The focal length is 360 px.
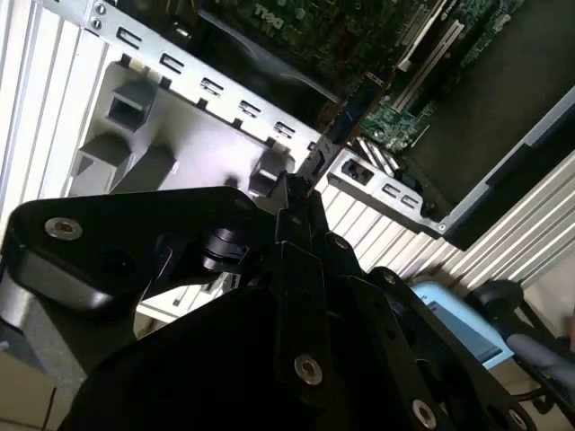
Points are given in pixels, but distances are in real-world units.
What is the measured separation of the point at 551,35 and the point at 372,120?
0.15 meters

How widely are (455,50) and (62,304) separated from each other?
356 millimetres

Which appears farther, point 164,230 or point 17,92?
point 17,92

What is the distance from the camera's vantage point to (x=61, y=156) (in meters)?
0.38

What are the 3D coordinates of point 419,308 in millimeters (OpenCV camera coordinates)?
(39, 27, 104)

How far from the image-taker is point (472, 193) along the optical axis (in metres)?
0.23

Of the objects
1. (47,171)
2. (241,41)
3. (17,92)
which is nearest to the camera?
(241,41)

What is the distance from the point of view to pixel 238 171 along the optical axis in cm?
38.9

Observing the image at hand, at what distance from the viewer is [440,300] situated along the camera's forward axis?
0.46m

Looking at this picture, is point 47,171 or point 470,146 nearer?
point 470,146

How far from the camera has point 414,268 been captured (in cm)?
46.9

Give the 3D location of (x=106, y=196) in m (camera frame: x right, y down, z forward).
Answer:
(-0.043, -0.004, 0.085)

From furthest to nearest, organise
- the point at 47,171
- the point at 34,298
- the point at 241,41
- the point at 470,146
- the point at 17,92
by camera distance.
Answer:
the point at 47,171 → the point at 17,92 → the point at 470,146 → the point at 241,41 → the point at 34,298

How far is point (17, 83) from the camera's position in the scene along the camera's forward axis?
34.2cm

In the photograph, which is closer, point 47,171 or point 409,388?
point 409,388

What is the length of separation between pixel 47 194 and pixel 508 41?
49.3cm

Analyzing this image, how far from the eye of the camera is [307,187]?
0.15 meters

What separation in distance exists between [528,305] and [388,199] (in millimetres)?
881

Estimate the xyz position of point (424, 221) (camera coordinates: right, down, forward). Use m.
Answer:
(0.090, 0.004, 0.232)

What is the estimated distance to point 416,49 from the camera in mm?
310

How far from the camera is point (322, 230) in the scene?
0.429 ft

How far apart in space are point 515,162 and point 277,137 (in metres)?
0.15

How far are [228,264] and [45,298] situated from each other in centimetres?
4.9
